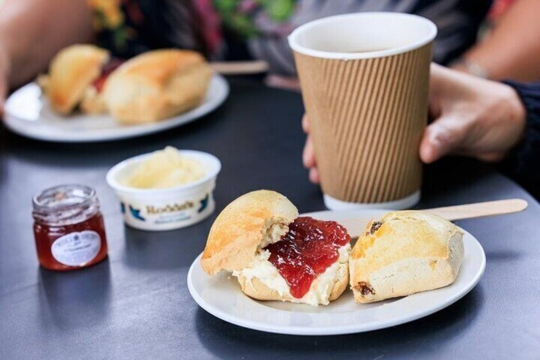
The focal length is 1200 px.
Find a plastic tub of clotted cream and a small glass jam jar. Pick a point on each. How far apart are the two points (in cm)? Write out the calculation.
Plastic tub of clotted cream: pixel (165, 188), depth ≈ 76.5 cm
Small glass jam jar: pixel (69, 227), depth ≈ 72.1 cm
Gap in the image plane ≈ 5.9 cm
Depth gap = 76.5 - 72.1 = 4.4 cm
Total distance = √(gap in the image plane² + depth gap²) = √(5.9² + 4.4²) = 7.4 cm
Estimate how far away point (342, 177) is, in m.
0.76
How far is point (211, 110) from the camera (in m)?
0.99
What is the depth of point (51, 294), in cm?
69.5
